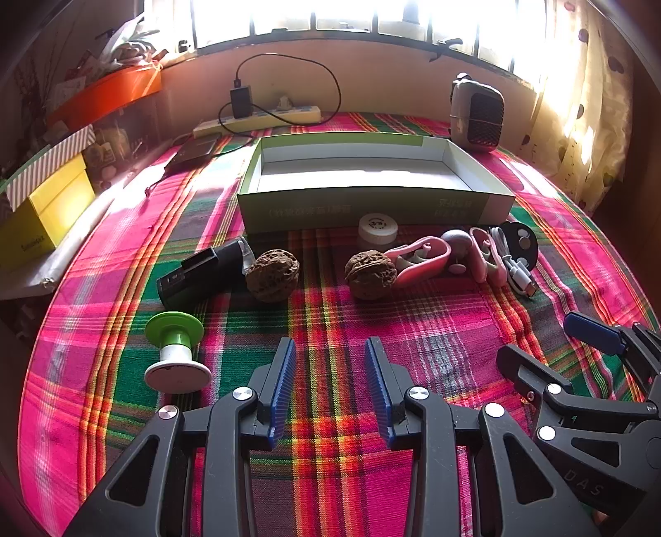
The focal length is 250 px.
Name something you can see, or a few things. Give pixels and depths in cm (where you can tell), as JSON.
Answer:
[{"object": "open green-and-white box", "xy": [372, 202], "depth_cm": 18.0}, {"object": "yellow box", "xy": [50, 210]}, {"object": "white round jar", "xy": [377, 229], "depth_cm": 16.6}, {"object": "power strip", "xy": [256, 119], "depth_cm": 40.3}, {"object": "orange tray", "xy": [108, 94]}, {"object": "green-and-white spool", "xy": [174, 351], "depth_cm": 9.9}]

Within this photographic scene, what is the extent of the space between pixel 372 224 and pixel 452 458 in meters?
0.15

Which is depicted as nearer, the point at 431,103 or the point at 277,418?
the point at 277,418

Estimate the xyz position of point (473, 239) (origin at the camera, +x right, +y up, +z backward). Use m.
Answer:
(0.104, 0.030, -0.163)

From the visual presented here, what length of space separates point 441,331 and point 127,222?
1.055 feet

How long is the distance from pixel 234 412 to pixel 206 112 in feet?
2.16

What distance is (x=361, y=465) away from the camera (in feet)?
0.29

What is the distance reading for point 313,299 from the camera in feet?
0.49

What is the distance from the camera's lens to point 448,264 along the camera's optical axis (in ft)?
0.54

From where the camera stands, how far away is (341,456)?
93mm

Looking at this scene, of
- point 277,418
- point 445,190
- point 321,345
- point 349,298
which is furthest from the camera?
point 445,190

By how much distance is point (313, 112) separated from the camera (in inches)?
16.22

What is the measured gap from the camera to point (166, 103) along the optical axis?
1.364 ft

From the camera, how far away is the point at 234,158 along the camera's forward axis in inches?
12.14

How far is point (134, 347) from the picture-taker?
123mm

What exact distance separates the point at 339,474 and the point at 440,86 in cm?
74.0

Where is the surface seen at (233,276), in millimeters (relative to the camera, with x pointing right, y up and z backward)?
(-60, 3, -150)

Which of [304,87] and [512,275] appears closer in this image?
[512,275]
